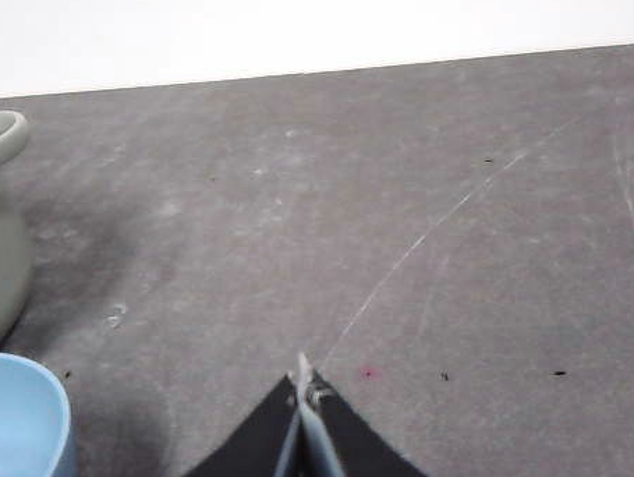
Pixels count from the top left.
In terms of distance to the camera, between the plate at [2, 417] and pixel [81, 297] the larger belongs to pixel [81, 297].
Relative to the camera, pixel [116, 159] sits at a depth of 23.3 in.
Seen from the camera, pixel [277, 193] lies at a depth of 19.5 in.
Of pixel [602, 233] and pixel [135, 84], the camera is farther from pixel [135, 84].
The plate at [2, 417] and pixel [602, 233] are 13.8 in apart.
